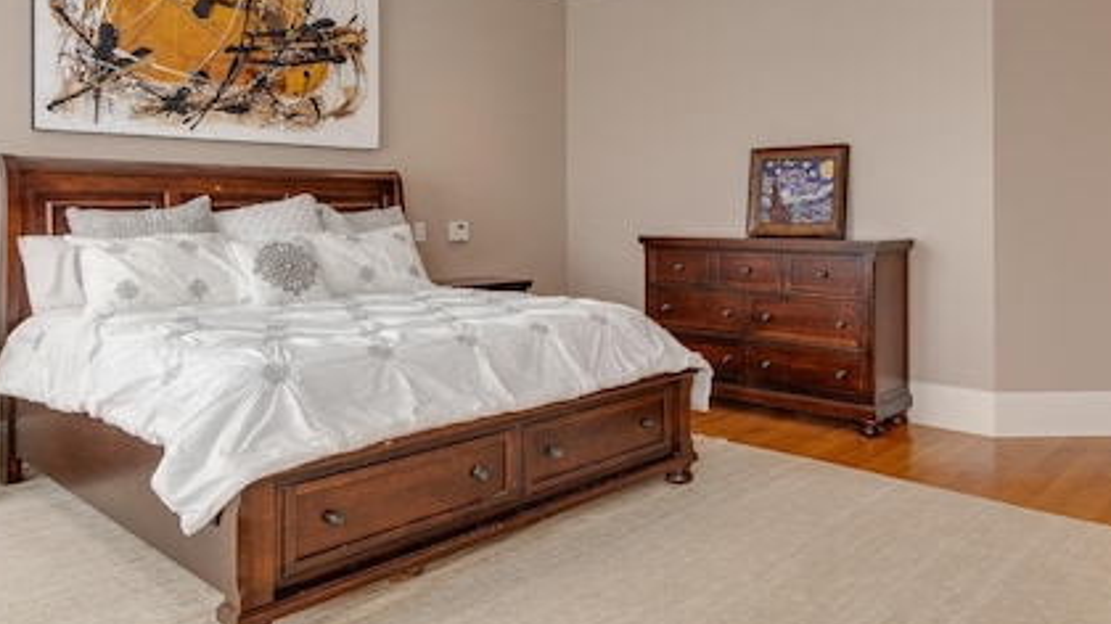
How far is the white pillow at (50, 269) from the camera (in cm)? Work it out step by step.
Opposite edges: (41, 235), (41, 313)
True size ~ 32.0 cm
Size in pixels = 313 - 235 = 78 px
Focal length ~ 860 px
Distance = focal length * true size / size in pixels = 860 * 32.0 / 78 = 352.8 cm
